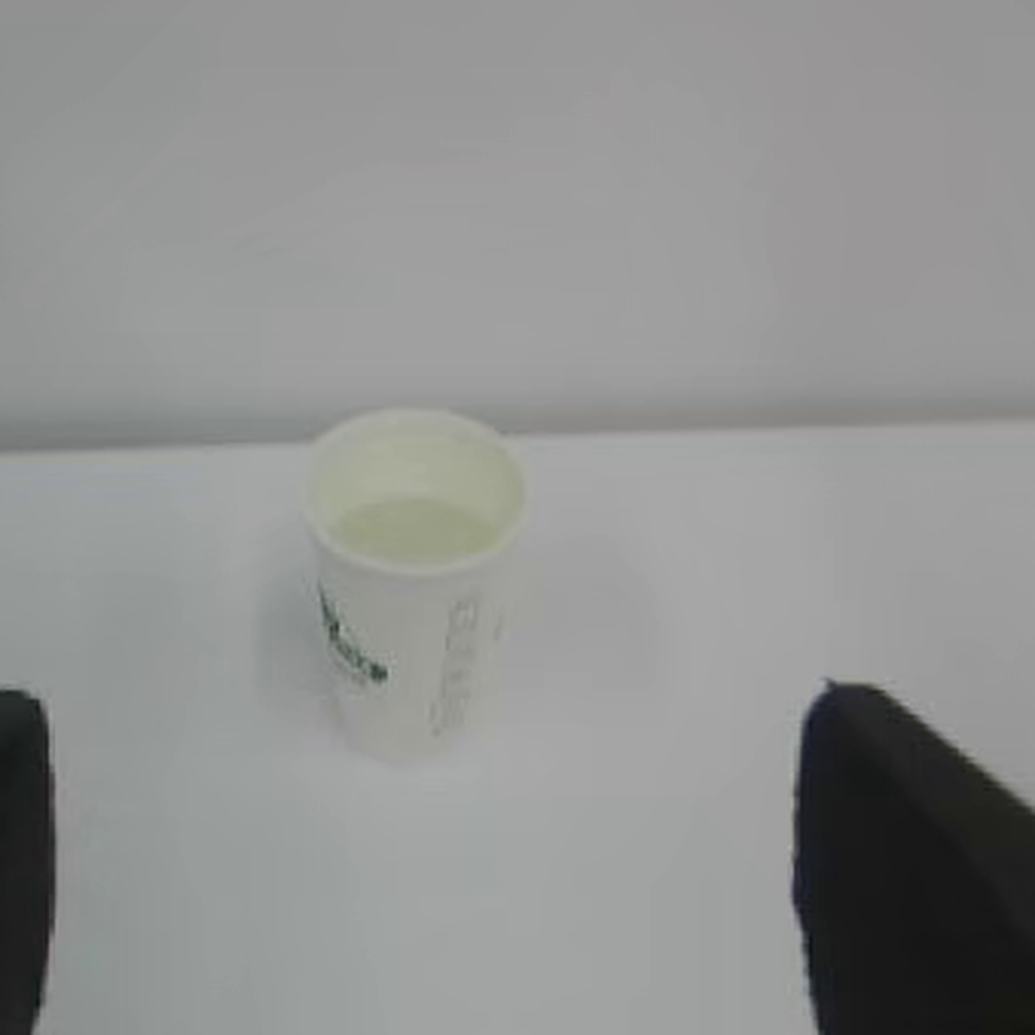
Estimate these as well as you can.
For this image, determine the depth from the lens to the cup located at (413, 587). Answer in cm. approx. 50.5 cm
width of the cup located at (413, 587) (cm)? approx. 6.3 cm
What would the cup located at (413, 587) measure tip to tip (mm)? approx. 129 mm
